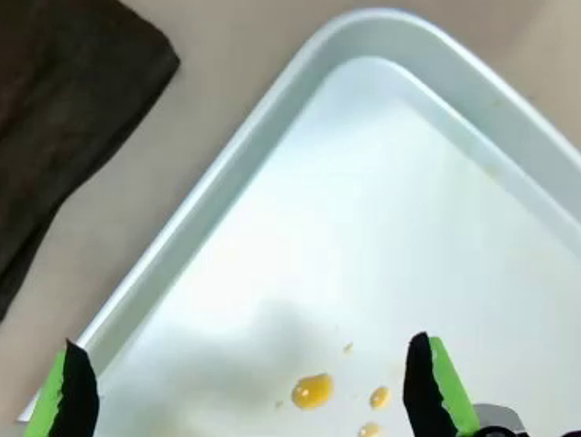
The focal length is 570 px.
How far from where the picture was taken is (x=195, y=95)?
258 mm

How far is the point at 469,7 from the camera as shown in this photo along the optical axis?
0.300 meters

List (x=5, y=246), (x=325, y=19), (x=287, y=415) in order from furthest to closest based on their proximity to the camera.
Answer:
(x=325, y=19)
(x=287, y=415)
(x=5, y=246)

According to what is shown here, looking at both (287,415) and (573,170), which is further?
(573,170)

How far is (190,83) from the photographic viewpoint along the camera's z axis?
0.258 meters

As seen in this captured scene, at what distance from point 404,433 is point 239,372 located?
0.086m

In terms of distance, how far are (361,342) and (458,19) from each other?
0.585 feet

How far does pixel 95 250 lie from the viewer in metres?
0.240

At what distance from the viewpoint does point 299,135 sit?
0.264 meters

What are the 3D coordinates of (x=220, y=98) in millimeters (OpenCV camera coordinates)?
(-31, -55, 260)

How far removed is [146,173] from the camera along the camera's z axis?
0.249 meters

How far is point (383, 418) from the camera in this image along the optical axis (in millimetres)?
261

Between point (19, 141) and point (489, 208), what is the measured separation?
0.745 ft

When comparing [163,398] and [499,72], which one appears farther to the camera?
[499,72]

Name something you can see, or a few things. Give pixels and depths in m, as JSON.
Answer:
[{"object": "silver tray", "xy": [543, 266], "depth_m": 0.291}]

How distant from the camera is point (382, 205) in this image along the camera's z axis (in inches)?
10.69

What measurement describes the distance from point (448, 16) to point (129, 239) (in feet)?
0.667

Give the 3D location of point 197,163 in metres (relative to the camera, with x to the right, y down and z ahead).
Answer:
(-0.041, -0.024, 0.255)
